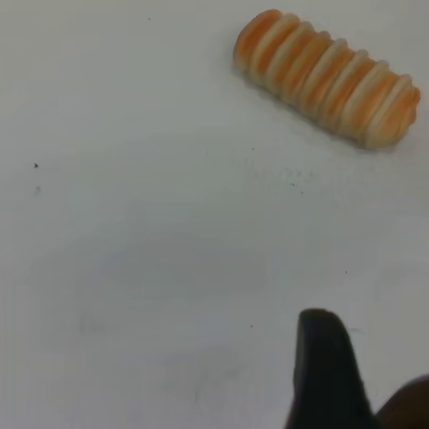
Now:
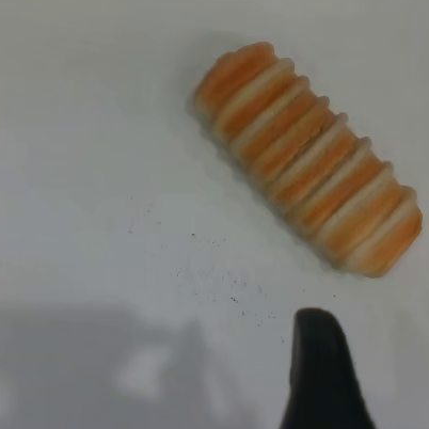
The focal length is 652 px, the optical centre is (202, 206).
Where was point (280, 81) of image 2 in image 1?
[288, 26]
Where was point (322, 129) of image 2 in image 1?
[326, 48]
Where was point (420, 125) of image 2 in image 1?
[409, 49]
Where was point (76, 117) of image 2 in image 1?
[158, 95]
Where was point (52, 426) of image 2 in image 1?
[181, 280]
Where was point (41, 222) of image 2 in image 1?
[147, 160]
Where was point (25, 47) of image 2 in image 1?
[116, 62]
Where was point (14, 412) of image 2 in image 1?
[153, 275]
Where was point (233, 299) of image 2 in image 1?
[293, 183]
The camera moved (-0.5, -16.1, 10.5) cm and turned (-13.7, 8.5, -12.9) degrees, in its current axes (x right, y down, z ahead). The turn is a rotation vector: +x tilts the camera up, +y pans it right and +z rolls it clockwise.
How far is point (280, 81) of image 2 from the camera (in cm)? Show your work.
Match in image 1: (288, 26)
Lens distortion: small
With the camera's turn undone = (288, 26) rotated by (13.7, -8.5, 12.9) degrees = (254, -136)
Disparity in y = -136 - 81 = -217 px
Pixels from centre = -136 - 206 = -342 px
Depth = (focal length · move down - pixels from centre · move ahead) / disparity = (652 · (-16.1) - (-342) · 10.5) / (-217) = (-10497.2 - (-3591)) / (-217) = -6906.2 / (-217) = 31.8 cm
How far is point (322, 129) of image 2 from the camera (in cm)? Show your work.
Match in image 1: (326, 48)
Lens distortion: small
With the camera's turn undone = (326, 48) rotated by (13.7, -8.5, 12.9) degrees = (287, -100)
Disparity in y = -100 - 129 = -229 px
Pixels from centre = -100 - 206 = -306 px
Depth = (focal length · move down - pixels from centre · move ahead) / disparity = (652 · (-16.1) - (-306) · 10.5) / (-229) = (-10497.2 - (-3213)) / (-229) = -7284.2 / (-229) = 31.8 cm
